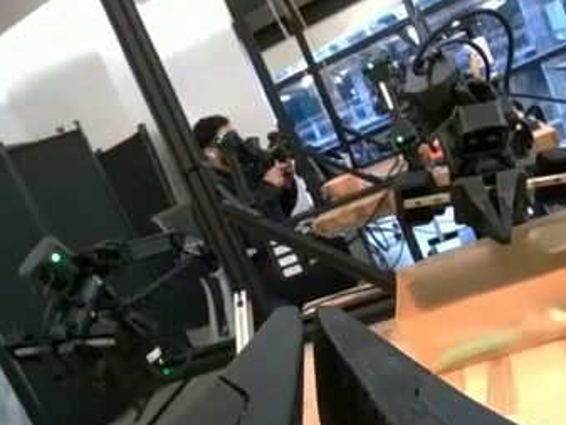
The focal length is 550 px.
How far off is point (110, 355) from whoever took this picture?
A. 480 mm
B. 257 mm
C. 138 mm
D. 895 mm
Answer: D
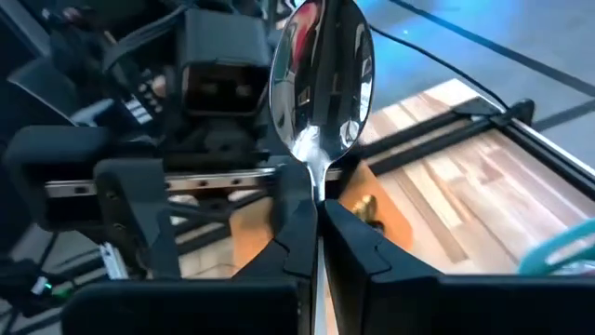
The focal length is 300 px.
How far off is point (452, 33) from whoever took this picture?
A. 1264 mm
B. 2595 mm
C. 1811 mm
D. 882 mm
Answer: B
